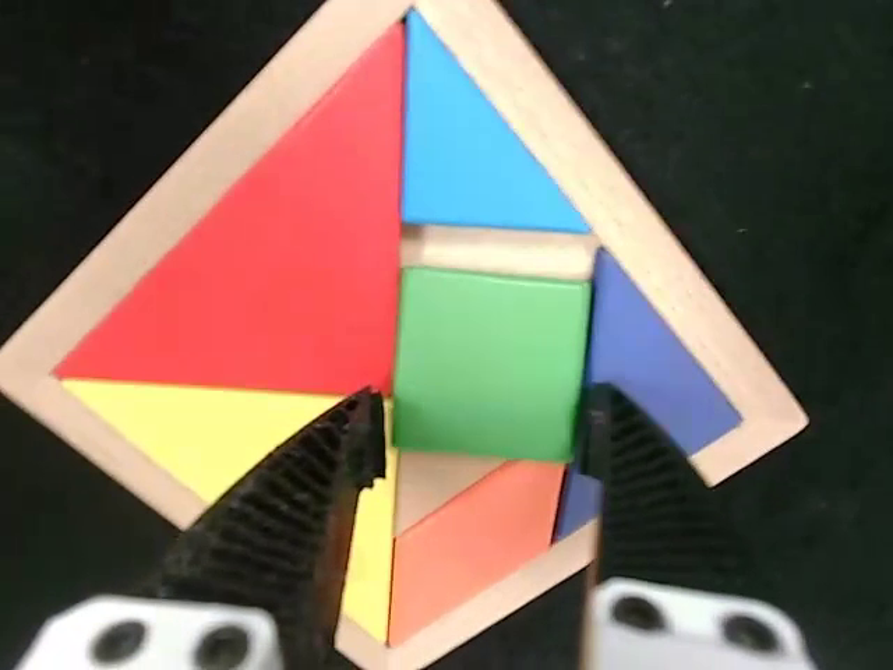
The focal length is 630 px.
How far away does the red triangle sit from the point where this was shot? The red triangle has a depth from the camera of 123 millimetres.
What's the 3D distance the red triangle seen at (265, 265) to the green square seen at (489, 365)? The distance separating the red triangle and the green square is roughly 48 millimetres.
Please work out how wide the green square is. The true width of the green square is 38 millimetres.
